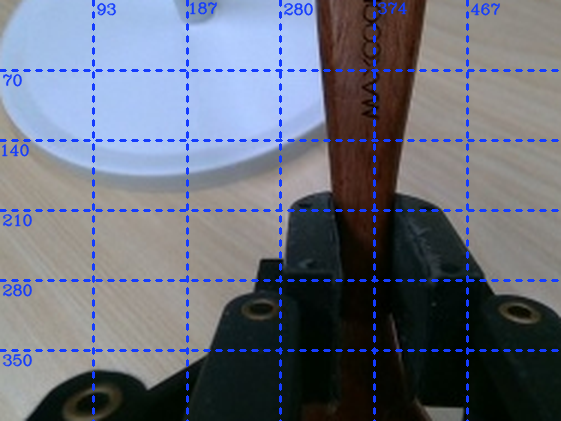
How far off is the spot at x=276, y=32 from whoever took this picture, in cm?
23.7
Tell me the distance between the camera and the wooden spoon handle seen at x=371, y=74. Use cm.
8.3
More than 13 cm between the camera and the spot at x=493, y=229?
yes
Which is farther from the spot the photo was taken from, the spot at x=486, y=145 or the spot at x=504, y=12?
spot at x=504, y=12
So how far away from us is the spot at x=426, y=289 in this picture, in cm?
7.1
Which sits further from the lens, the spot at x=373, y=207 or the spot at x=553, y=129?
spot at x=553, y=129
